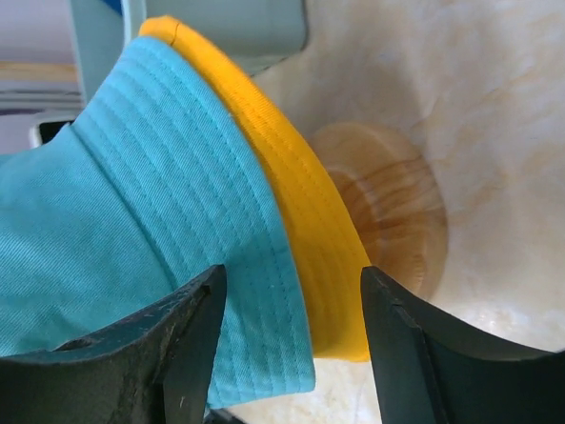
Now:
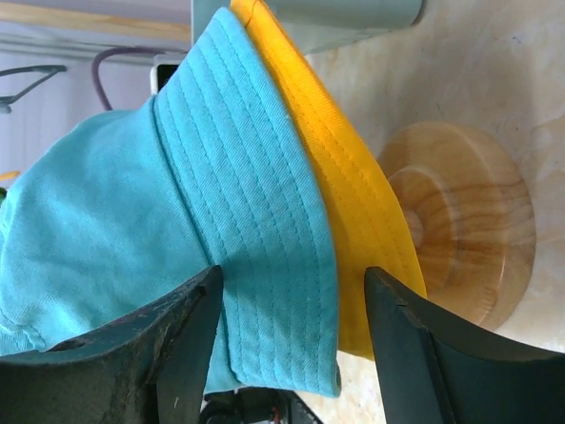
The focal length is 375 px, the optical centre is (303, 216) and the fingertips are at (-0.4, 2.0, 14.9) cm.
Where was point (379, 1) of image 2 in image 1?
[269, 31]
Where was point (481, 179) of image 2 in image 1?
[387, 161]
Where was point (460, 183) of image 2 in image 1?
[370, 169]
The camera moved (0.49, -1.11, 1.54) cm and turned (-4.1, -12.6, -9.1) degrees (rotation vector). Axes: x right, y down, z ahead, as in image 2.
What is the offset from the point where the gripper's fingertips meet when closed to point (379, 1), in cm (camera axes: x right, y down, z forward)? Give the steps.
In image 1: (269, 31)
Lens distortion: small
Without the rotation = (269, 31) rotated by (4.1, 12.6, 9.1) degrees = (385, -3)
Parallax in x = 385 - 379 = 6 px, too small to triangulate
Estimated depth: about 25.4 cm
Right of the camera: about 5.2 cm
Down from the camera: about -14.8 cm
Offset = (right, down, depth) - fingertips = (5.2, -14.8, 25.4) - (-0.4, 2.0, 14.9) = (5.6, -16.8, 10.5) cm
If I closed now, would that point be between the fingertips? no
